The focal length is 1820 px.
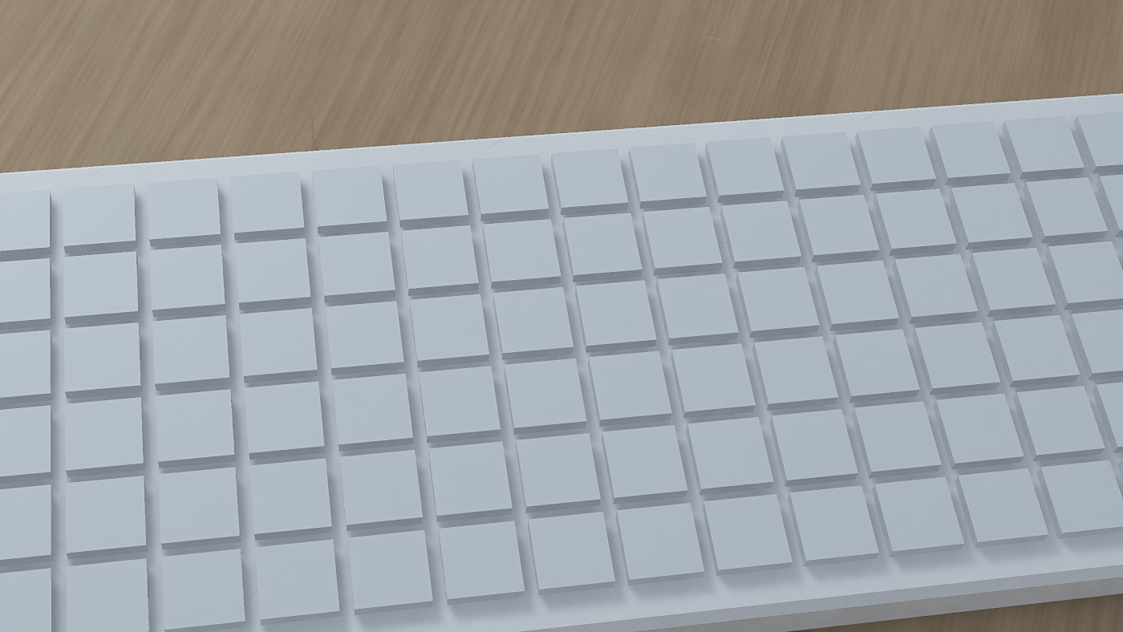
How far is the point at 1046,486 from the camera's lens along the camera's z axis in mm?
397

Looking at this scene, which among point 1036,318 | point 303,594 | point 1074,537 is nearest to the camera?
point 303,594

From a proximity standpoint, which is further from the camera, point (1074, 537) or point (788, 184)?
point (788, 184)

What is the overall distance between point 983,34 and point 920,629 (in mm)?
175

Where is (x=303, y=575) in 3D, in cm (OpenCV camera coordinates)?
(-5.3, 5.3, 37.2)

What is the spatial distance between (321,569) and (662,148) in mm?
135

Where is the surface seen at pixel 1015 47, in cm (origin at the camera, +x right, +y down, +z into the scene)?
(12.2, -7.2, 48.7)

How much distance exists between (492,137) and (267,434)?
4.25 inches

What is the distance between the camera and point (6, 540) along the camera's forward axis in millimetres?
371

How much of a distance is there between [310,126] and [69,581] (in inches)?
5.45

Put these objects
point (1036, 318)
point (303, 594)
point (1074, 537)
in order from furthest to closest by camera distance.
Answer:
point (1036, 318)
point (1074, 537)
point (303, 594)

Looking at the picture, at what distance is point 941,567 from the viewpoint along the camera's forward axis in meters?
0.39

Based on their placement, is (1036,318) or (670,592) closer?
(670,592)

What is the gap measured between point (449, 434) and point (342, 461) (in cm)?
2.4

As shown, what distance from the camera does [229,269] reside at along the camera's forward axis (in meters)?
0.41

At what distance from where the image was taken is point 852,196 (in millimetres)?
435

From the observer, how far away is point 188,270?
1.342 feet

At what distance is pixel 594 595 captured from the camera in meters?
0.38

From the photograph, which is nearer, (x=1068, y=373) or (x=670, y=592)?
(x=670, y=592)

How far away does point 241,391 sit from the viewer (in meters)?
0.40

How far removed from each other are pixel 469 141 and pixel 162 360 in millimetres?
93

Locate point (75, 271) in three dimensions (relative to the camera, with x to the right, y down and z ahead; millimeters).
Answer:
(-109, -10, 407)

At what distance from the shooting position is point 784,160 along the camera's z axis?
44.3 cm
